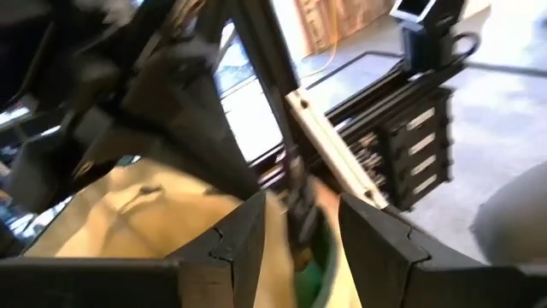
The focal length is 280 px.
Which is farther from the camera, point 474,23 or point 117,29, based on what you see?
point 474,23

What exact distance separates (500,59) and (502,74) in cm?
21.5

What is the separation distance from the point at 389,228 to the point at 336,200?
247 millimetres

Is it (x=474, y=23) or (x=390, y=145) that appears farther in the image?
(x=474, y=23)

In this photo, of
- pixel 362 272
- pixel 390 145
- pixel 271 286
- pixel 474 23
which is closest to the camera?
pixel 362 272

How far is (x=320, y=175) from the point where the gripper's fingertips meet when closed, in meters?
0.247

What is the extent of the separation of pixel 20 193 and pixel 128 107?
8.9 centimetres

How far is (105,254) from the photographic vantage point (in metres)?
0.181

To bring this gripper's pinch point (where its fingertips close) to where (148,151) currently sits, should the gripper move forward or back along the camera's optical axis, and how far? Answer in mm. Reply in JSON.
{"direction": "forward", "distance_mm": 28}

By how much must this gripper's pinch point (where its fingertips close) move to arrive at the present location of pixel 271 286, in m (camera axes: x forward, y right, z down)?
(0.028, -0.012, 0.045)

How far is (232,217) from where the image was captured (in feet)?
0.264

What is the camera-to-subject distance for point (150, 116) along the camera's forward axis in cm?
12.4

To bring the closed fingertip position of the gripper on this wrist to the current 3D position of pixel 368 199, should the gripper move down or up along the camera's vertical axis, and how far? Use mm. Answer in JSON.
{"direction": "down", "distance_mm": 24}

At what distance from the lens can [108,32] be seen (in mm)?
112

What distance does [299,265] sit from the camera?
144 mm

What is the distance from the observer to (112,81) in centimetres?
12.0

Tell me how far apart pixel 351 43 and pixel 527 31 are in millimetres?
1468

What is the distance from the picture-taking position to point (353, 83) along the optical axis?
228.7 cm

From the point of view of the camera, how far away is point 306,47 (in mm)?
3136

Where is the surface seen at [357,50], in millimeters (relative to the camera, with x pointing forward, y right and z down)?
(2788, 826, -1080)

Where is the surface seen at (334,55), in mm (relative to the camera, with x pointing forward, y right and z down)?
(2919, 620, -1075)

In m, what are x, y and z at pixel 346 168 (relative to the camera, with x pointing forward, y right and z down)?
(0.285, 0.073, 0.013)

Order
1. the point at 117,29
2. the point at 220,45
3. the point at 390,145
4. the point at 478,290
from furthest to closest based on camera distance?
the point at 390,145, the point at 220,45, the point at 117,29, the point at 478,290

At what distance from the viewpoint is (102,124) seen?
0.123 meters

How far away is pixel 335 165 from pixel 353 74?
2.313 metres

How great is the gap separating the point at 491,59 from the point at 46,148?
2408mm
